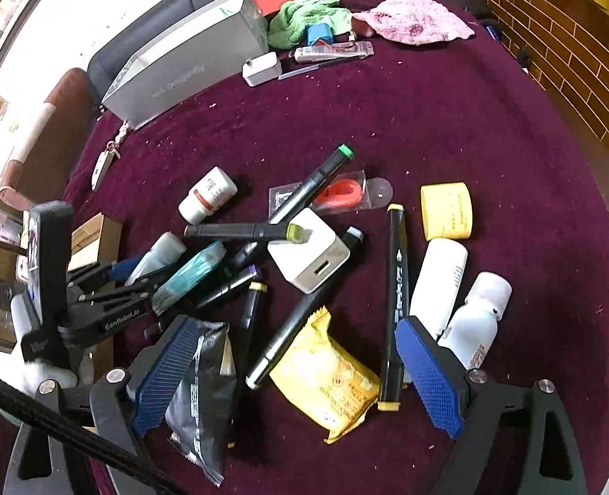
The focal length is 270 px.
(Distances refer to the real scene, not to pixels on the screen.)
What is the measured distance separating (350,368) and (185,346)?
10.4 cm

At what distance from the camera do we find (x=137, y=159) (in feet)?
1.227

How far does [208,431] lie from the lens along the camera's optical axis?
0.153 meters

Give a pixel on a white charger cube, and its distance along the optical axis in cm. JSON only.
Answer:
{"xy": [308, 250], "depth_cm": 18.3}

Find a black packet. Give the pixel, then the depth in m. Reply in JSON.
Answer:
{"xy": [204, 394], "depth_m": 0.163}

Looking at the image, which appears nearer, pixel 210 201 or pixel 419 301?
pixel 419 301

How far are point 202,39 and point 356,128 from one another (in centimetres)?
25.7

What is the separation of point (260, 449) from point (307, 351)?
10.4cm

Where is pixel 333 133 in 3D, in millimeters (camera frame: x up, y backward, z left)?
(113, -254, -30)

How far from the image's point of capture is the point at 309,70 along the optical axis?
301mm

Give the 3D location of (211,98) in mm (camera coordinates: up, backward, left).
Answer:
(224, -352, 138)

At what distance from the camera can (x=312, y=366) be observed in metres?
0.166

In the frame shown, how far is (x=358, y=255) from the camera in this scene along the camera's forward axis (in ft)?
0.683

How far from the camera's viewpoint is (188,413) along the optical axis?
0.513 feet

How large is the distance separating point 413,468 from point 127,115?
0.604 meters

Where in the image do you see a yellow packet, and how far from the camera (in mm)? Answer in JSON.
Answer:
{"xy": [326, 381], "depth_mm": 160}

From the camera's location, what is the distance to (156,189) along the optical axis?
1.061 ft

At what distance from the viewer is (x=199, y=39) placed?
0.909 feet

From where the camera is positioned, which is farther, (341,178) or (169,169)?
(169,169)

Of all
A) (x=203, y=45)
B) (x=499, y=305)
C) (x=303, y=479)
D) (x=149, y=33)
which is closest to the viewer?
(x=499, y=305)
